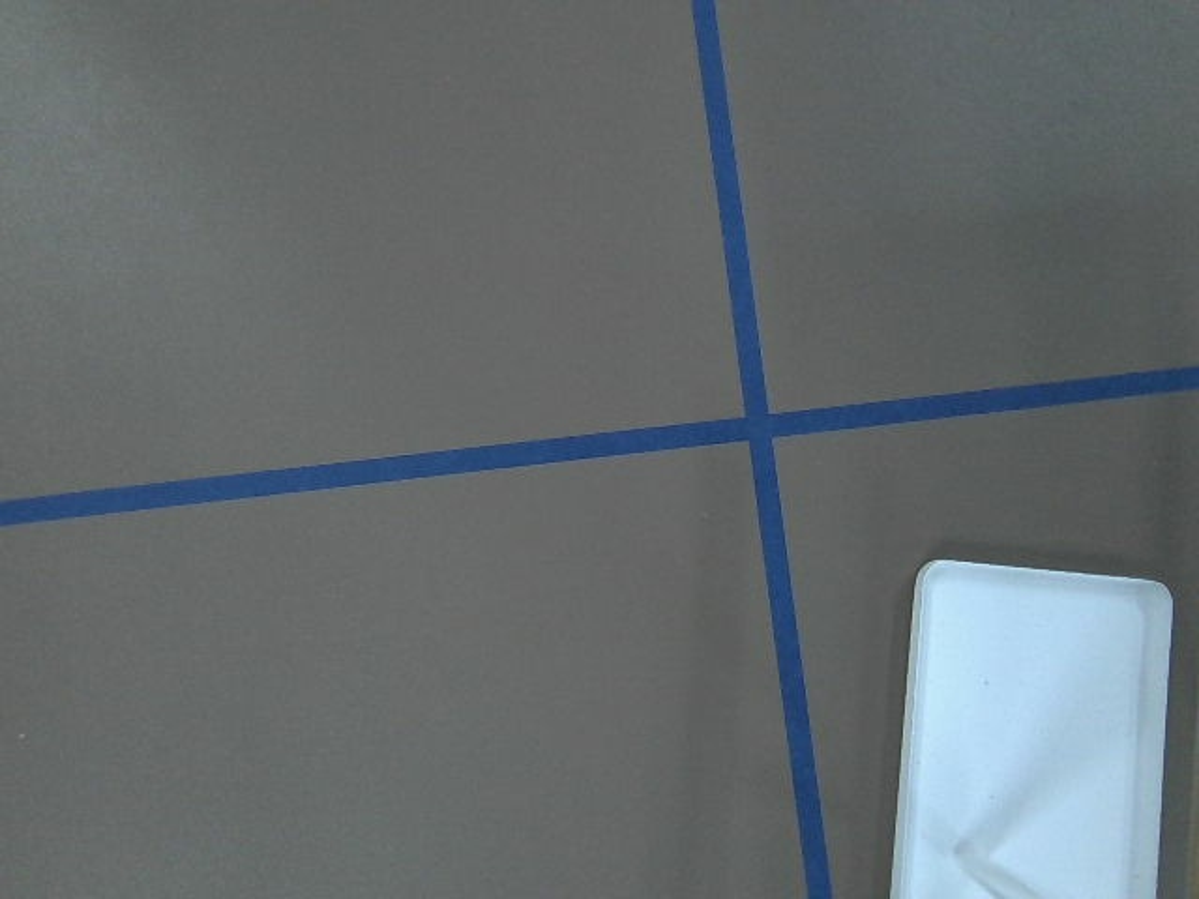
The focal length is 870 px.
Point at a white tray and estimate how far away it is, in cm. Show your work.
Pixel: (1031, 731)
Opposite edges: (903, 728), (1166, 745)
Size in pixels = √((1166 − 903)² + (745 − 728)²) = 264 px
True size ≈ 11.3 cm
Depth = focal length × true size ÷ size in pixels = 870 × 11.3 ÷ 264 = 37.2 cm
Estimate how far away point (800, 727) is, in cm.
35.8
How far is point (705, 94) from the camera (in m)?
0.378
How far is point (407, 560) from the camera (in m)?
0.358
